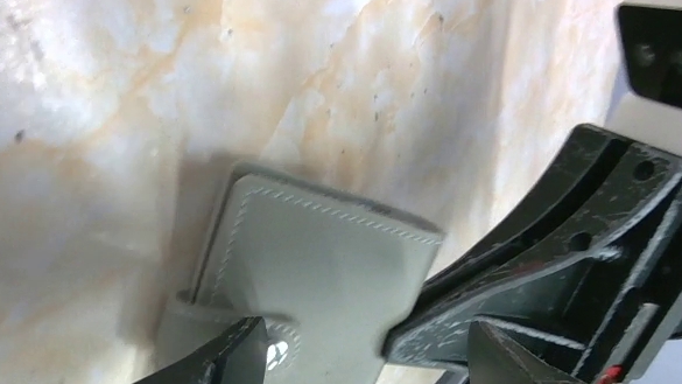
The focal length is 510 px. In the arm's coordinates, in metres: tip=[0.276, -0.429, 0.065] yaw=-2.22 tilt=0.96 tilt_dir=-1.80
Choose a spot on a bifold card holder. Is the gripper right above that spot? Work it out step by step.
Bifold card holder: at (318, 262)
Spot straight below the gripper: (311, 309)
Offset right in the picture ≈ 0.004 m
Offset up in the picture ≈ 0.017 m
Picture right, in the arm's axes = (cos(yaw), sin(yaw)) = (cos(-2.22), sin(-2.22)) = (-0.605, -0.797)
Picture up, in the arm's axes = (-sin(yaw), cos(yaw)) = (0.797, -0.605)
Move = offset right × picture right + offset up × picture up = 0.004 × (-0.605, -0.797) + 0.017 × (0.797, -0.605) = (0.011, -0.013) m
Target = tip + move = (0.276, -0.429) + (0.011, -0.013) = (0.287, -0.442) m
Distance to move = √(0.011² + (-0.013)²) = 0.017 m
Lined up (within 0.02 m)? 0.017 < 0.02, so yes
